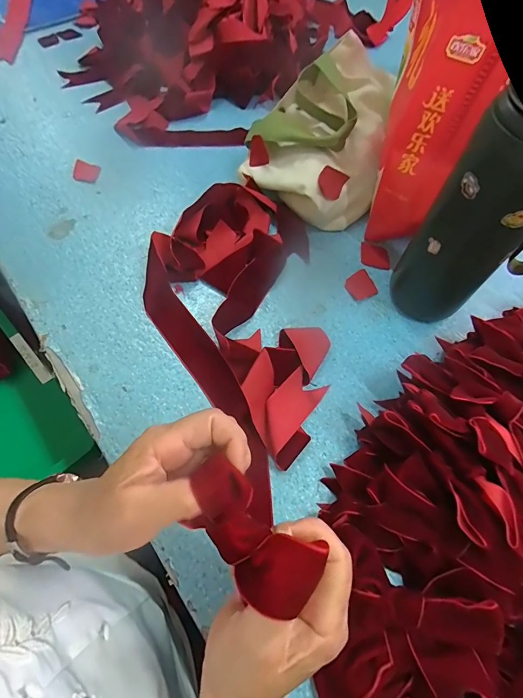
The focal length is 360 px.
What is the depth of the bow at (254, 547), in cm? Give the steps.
Edges: (189, 480), (315, 588)
True size ≈ 9.4 cm
Size in the image = √((315 - 189)² + (588 - 480)²) = 166 px
Distance from the camera = focal length · true size / size in the image = 360 · 9.4 / 166 = 20.4 cm
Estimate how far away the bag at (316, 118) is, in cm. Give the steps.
Edges: (394, 75), (281, 198)
True size ≈ 21.5 cm
Size in the image = √((394 - 281)² + (198 - 75)²) = 167 px
Distance from the camera = focal length · true size / size in the image = 360 · 21.5 / 167 = 46.3 cm
